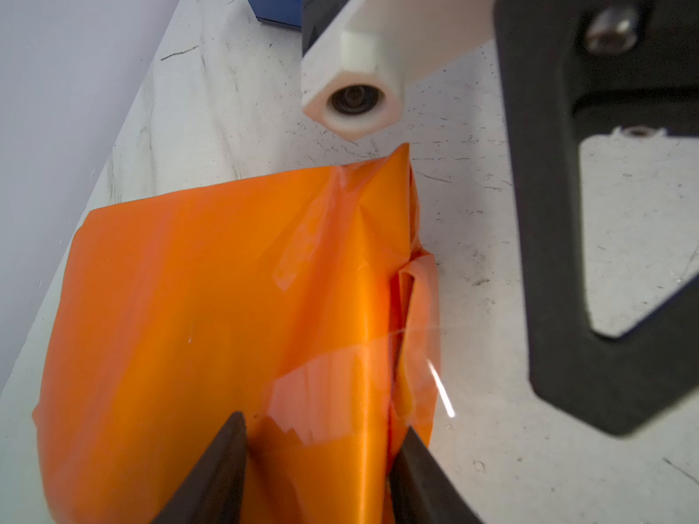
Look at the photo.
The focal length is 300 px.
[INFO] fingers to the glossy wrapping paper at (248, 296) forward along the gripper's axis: 33 mm.
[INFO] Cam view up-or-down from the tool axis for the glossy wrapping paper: Up.
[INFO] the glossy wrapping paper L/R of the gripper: Left.
